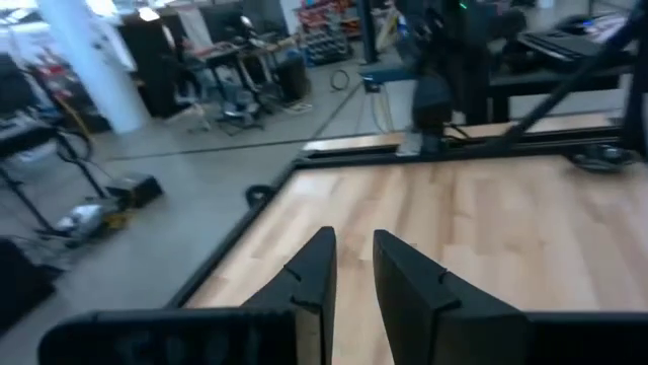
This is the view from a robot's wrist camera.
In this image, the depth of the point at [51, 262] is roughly 2555 millimetres.
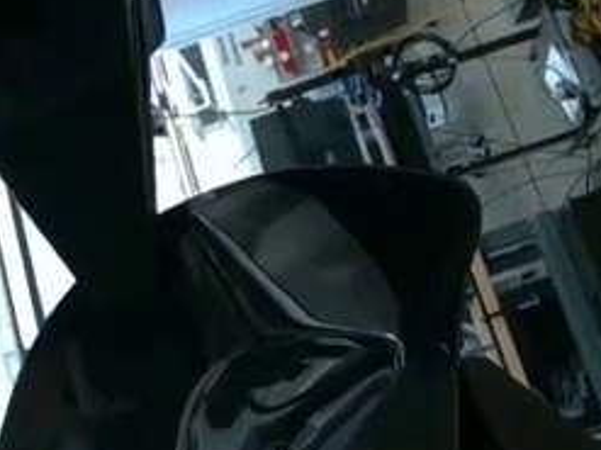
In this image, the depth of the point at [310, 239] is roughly 135 millimetres.
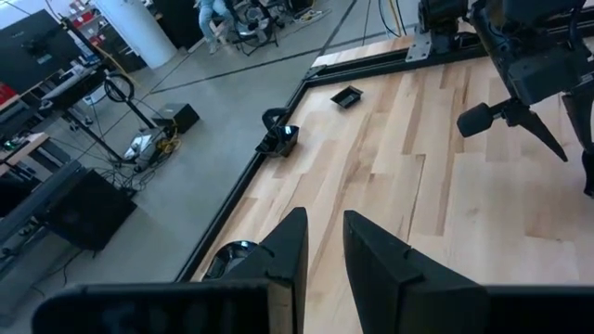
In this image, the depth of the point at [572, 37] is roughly 275 millimetres.
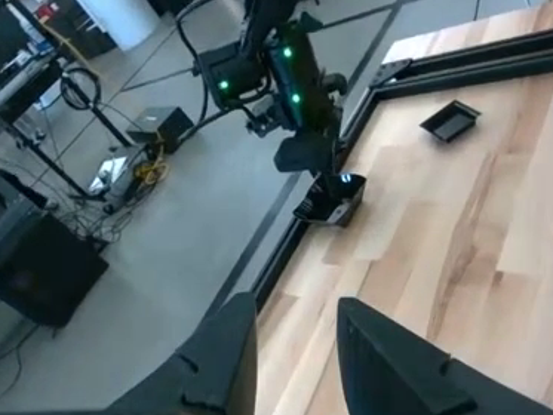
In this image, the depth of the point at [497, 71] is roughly 695 millimetres.
